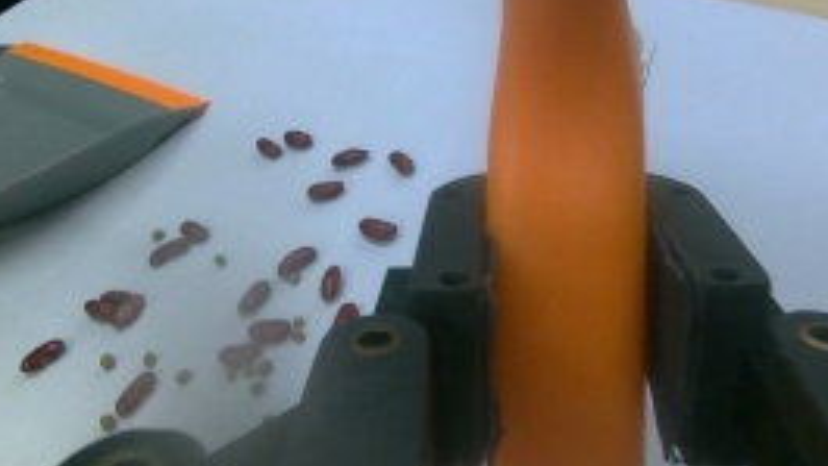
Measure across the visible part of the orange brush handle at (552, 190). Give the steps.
True size ≈ 2.1 cm
Edge pixels: (487, 191), (643, 189)
Size in the image = √((643 - 487)² + (191 - 189)²) = 156 px
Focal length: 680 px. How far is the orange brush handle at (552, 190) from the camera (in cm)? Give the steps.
Distance from the camera = focal length · true size / size in the image = 680 · 2.1 / 156 = 9.2 cm
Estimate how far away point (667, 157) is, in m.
0.281
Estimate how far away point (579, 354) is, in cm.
8.5
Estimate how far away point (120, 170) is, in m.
0.335
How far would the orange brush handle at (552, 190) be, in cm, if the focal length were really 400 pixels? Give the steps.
Distance from the camera = focal length · true size / size in the image = 400 · 2.1 / 156 = 5.4 cm
